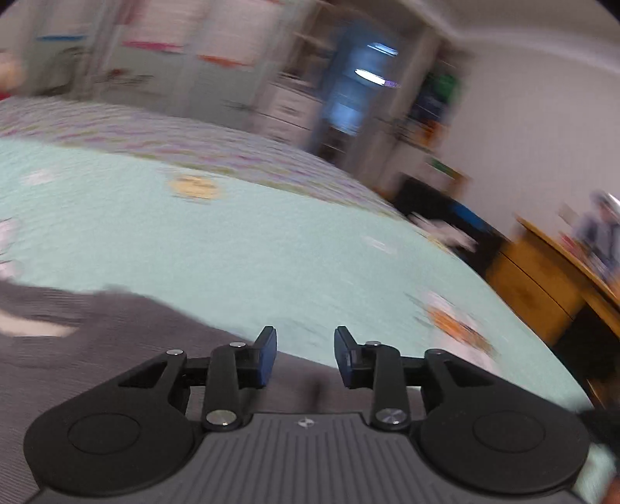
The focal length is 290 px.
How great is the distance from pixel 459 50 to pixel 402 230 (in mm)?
2560

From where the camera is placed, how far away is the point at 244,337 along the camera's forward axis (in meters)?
0.19

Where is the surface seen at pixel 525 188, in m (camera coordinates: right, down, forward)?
(1.367, -0.471, 1.364)

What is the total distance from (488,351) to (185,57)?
2148 mm

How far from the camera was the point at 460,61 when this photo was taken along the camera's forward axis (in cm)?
180.4

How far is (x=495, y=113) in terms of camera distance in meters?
1.55

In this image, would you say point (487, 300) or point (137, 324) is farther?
point (487, 300)

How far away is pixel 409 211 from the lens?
1.50 meters

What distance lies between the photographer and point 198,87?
5.302 feet

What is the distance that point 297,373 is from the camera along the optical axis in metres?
0.17

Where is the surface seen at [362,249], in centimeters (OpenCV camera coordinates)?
(7.8, -2.0, 38.9)

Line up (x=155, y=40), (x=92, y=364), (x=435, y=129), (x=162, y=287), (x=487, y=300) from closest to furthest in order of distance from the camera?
(x=92, y=364) < (x=162, y=287) < (x=487, y=300) < (x=155, y=40) < (x=435, y=129)

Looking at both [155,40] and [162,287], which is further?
[155,40]

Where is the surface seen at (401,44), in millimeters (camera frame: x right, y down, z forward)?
(1002, -2286, 2235)

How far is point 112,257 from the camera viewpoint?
0.648ft

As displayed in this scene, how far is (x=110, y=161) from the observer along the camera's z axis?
33.6 cm

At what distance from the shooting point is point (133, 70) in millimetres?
1367

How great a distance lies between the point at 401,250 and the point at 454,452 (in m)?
0.43

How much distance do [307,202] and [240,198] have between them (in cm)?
12.4

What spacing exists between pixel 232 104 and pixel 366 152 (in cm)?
129.1

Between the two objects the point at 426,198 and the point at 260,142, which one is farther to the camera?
the point at 426,198

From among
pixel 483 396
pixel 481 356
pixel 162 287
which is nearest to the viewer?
pixel 483 396

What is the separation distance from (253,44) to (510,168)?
6.285ft
